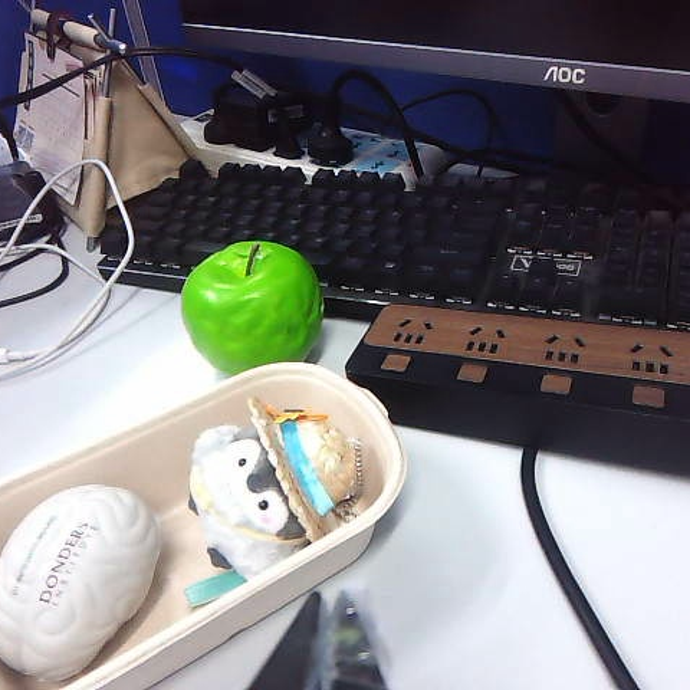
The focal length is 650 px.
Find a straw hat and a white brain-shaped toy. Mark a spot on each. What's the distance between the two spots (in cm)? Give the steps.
Straw hat: pixel (315, 467), depth ~ 27.0 cm
White brain-shaped toy: pixel (72, 574), depth ~ 24.6 cm
Difference in the image plane ~ 9.5 cm
Depth difference = 27.0 - 24.6 = 2.4 cm
Total distance = sqrt(difference in the image plane**2 + depth difference**2) = sqrt(9.5**2 + 2.4**2) = 9.8 cm
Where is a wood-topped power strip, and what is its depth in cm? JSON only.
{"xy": [552, 374], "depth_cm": 33.0}
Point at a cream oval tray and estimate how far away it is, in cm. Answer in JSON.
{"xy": [368, 498], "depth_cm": 28.1}
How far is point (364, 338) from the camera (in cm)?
37.0
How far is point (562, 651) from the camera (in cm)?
25.6
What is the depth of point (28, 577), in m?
0.245
